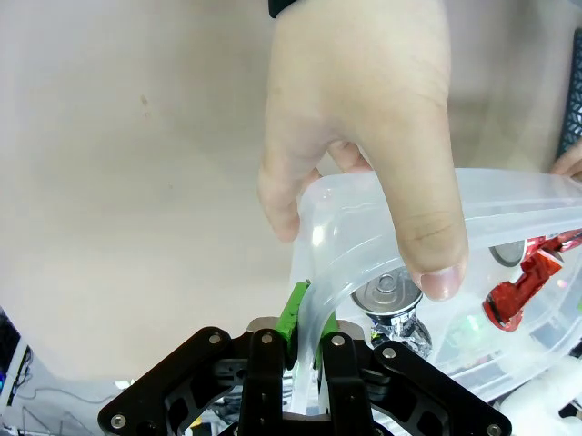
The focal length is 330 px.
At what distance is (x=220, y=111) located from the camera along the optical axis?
0.292 meters

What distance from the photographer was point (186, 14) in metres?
0.238

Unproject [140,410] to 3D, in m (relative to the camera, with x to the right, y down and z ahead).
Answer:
(-0.042, 0.053, 0.076)

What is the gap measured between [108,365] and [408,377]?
525mm

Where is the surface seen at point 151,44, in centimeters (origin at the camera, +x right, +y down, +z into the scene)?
(-12.4, -15.9, 24.4)

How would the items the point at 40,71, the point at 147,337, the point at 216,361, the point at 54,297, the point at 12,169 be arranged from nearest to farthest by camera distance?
the point at 216,361 → the point at 40,71 → the point at 12,169 → the point at 54,297 → the point at 147,337

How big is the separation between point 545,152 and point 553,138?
2.8 centimetres

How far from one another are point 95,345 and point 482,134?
624 millimetres

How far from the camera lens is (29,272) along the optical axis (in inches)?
13.10

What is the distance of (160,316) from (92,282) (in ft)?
0.340

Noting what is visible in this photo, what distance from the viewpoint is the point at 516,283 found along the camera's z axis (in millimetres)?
270

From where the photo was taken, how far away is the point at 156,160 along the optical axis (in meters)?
0.303

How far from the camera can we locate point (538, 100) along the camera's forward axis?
0.347 metres

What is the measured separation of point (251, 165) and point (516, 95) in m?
0.354

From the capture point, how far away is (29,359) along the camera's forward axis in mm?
1396

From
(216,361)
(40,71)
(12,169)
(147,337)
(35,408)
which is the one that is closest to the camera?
(216,361)

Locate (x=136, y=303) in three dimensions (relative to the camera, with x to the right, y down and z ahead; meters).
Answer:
(-0.202, 0.106, 0.392)

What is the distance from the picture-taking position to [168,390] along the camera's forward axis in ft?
0.280

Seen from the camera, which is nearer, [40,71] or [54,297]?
[40,71]

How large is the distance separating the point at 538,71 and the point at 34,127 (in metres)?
0.611

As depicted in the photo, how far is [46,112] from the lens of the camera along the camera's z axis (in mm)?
248

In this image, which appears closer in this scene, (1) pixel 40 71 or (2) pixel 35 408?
(1) pixel 40 71
